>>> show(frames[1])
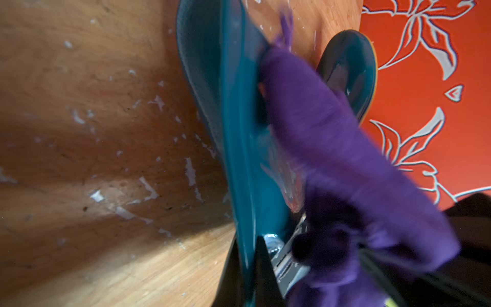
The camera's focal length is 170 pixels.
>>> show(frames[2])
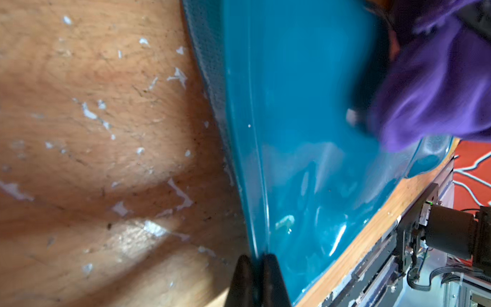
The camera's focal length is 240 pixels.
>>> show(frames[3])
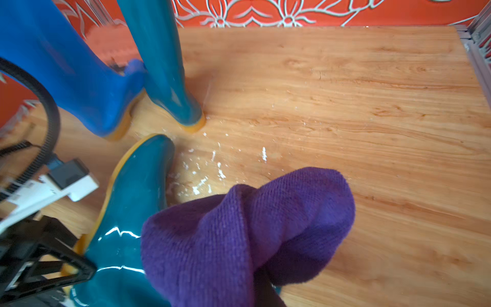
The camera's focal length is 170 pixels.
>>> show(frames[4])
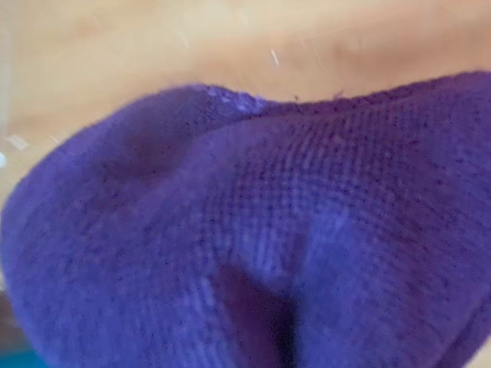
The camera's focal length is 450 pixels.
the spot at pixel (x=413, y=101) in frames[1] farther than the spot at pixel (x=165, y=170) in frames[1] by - 42.7 centimeters
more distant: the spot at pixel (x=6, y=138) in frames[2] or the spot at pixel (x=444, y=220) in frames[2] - the spot at pixel (x=444, y=220) in frames[2]
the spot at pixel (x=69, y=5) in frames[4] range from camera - 40.5 centimeters
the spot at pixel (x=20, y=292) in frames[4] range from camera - 8.1 centimeters
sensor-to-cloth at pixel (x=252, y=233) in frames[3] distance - 6.7 centimeters
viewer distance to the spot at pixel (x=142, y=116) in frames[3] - 43.6 centimeters
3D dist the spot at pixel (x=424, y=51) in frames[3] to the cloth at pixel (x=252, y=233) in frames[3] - 58.7 centimeters
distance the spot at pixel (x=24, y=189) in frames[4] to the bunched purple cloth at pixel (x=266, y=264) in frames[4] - 4.8 centimeters
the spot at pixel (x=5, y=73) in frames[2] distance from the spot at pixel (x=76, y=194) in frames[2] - 3.9 centimeters
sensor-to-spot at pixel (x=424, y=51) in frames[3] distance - 39.6 centimeters
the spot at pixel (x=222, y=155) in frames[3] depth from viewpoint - 34.9 centimeters
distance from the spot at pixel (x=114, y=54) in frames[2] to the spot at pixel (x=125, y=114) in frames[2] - 2.0 centimeters
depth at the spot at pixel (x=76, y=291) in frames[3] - 22.2 centimeters
